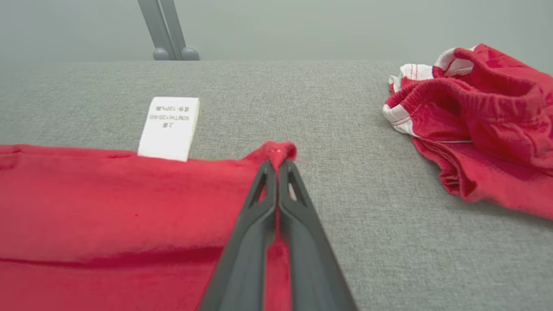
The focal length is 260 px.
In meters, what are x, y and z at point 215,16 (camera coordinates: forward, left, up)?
(0.551, 0.132, 0.302)

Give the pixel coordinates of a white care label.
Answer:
[169,127]

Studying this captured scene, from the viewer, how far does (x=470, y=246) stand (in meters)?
0.153

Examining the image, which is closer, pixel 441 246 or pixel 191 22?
pixel 441 246

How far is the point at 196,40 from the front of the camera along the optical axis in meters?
0.594

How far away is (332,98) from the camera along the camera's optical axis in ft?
0.820

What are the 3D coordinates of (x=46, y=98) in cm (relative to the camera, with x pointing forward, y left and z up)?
(25.2, 23.5, 5.9)

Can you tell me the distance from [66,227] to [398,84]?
27.8cm

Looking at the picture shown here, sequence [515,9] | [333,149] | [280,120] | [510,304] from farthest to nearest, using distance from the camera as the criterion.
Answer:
[515,9], [280,120], [333,149], [510,304]

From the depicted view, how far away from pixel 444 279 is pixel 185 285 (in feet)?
0.442

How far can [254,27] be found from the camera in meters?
0.568

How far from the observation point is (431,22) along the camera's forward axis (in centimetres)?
54.9

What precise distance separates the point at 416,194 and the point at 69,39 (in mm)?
782

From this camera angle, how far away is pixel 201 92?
0.256m

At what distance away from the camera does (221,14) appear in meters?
0.549

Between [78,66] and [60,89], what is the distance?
0.062 metres

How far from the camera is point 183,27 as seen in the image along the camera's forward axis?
0.572m

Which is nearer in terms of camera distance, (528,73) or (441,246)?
(441,246)
